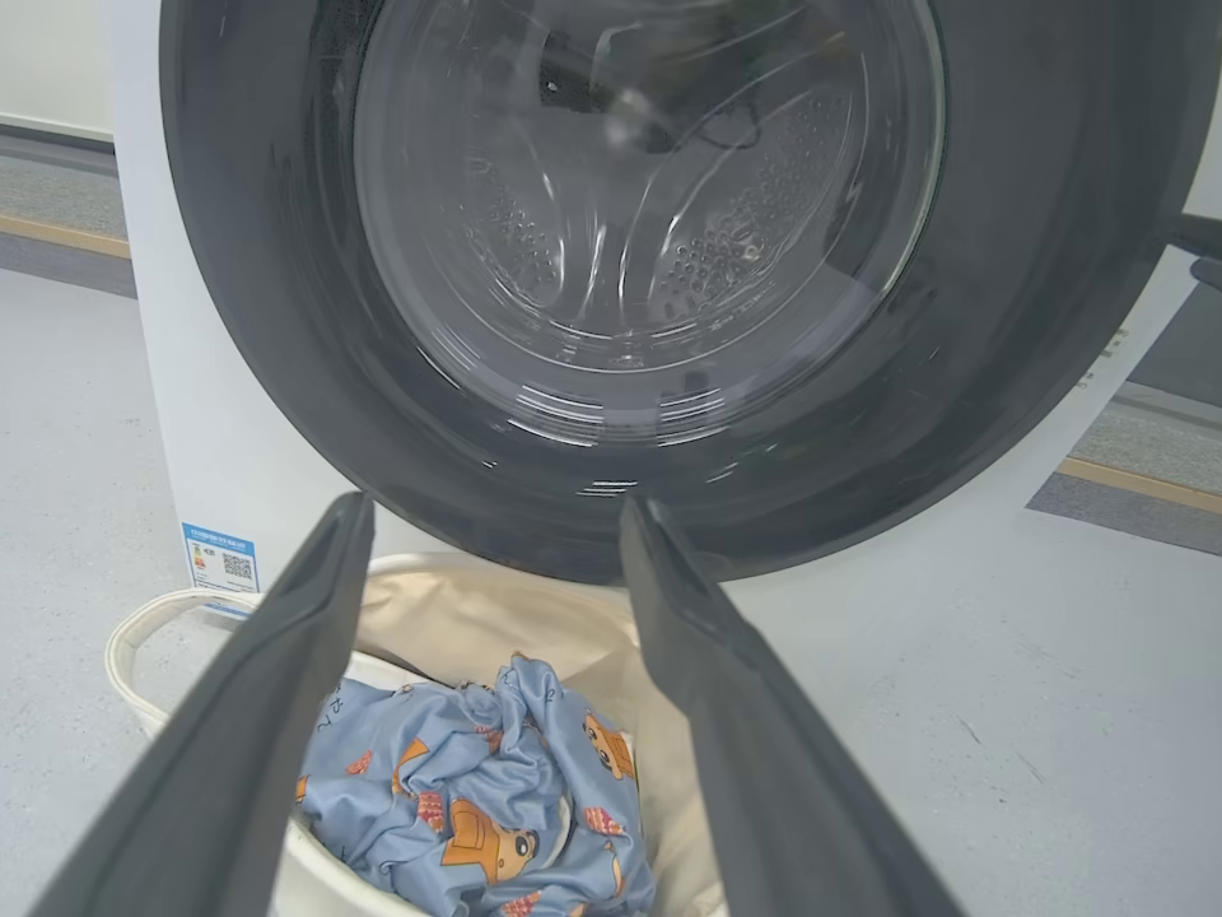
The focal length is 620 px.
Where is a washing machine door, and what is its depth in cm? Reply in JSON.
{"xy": [1043, 256], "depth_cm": 28.9}
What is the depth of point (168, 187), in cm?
36.9
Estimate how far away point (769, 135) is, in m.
0.330
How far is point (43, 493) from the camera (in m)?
0.759
